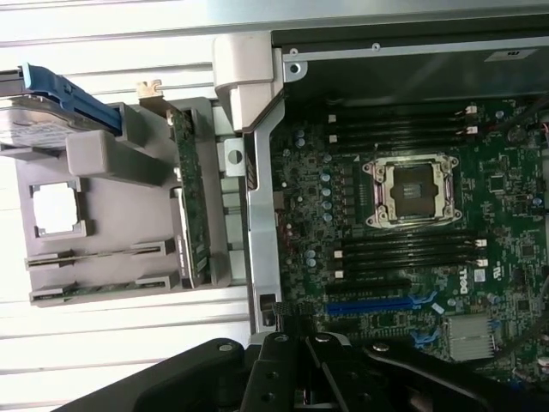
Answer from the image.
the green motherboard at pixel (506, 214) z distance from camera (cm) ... 35.7
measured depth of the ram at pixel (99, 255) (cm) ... 35.3
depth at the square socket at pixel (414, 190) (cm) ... 35.2
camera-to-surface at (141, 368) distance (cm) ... 37.4
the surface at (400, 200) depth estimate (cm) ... 35.2
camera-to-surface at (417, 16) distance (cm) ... 37.0
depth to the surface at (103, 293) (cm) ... 34.9
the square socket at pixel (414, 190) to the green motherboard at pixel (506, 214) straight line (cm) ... 10.4
